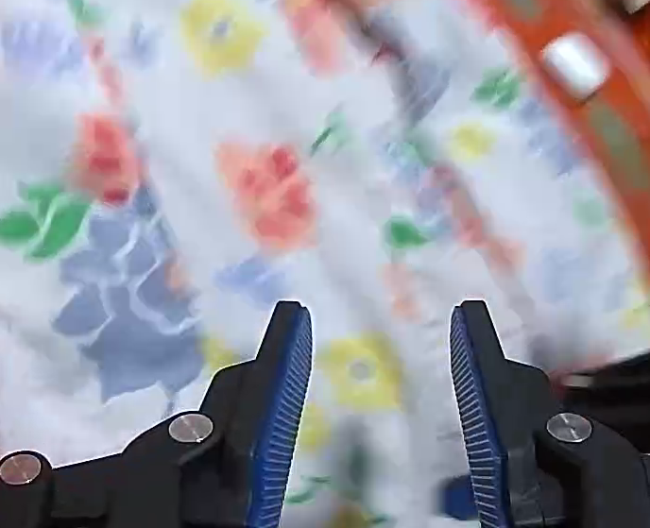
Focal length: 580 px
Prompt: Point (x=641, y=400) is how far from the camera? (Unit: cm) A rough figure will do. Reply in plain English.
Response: Seen from the camera, point (x=641, y=400) lies at a depth of 14 centimetres.

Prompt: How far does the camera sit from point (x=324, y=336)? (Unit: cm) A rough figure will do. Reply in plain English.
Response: The depth of point (x=324, y=336) is 17 centimetres.

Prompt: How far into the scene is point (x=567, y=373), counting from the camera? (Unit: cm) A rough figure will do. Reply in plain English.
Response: The camera sees point (x=567, y=373) at a depth of 21 centimetres.

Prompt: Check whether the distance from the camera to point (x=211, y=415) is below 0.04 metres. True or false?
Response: False

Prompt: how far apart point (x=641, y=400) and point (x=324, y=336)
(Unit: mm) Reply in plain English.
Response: Point (x=641, y=400) and point (x=324, y=336) sit about 92 millimetres from each other.

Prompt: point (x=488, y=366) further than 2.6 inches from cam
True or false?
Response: True

